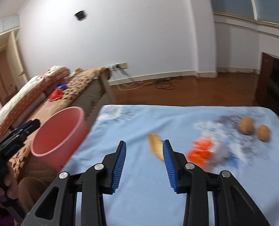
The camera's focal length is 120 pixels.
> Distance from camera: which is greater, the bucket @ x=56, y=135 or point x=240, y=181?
Between point x=240, y=181 and the bucket @ x=56, y=135, the one that lies farther from the camera is the bucket @ x=56, y=135.
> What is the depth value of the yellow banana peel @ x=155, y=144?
The range from the camera to the yellow banana peel @ x=155, y=144 is 23.0 cm.
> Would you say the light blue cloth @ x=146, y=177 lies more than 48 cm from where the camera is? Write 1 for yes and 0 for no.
0
